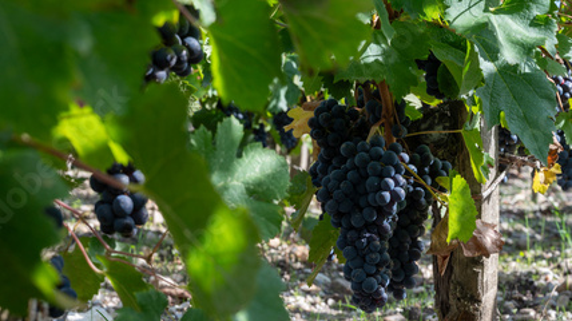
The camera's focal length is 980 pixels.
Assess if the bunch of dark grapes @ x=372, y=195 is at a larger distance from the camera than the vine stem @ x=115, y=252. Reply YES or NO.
YES
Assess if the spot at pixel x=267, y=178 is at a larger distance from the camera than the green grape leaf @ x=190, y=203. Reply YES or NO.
YES
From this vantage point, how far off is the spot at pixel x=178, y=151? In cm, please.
58.5 centimeters
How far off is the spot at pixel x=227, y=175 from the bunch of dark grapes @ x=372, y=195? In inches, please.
12.1 inches
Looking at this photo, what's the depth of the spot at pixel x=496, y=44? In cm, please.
97.8 centimeters
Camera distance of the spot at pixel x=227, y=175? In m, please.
0.748 meters
